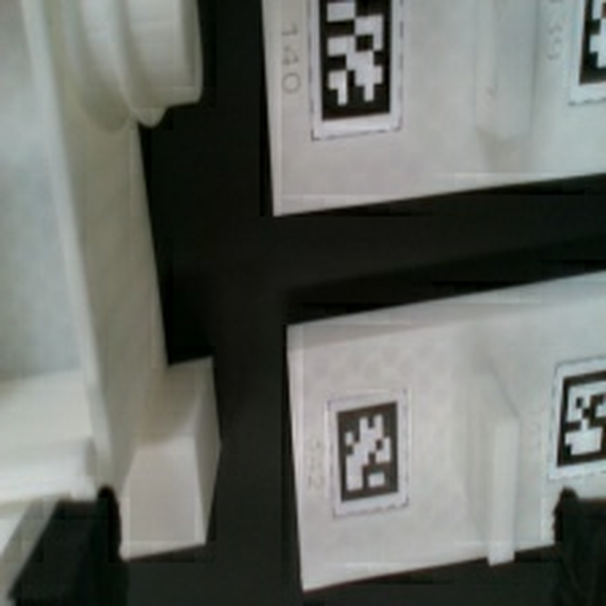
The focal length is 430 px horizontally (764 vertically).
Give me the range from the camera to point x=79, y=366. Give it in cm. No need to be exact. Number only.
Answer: 14
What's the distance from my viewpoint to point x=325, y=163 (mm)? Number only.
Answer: 123
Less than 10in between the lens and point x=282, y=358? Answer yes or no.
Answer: Yes
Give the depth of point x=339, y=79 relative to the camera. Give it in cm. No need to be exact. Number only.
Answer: 12
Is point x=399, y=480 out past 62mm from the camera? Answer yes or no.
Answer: Yes
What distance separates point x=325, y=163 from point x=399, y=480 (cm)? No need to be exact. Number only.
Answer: 7
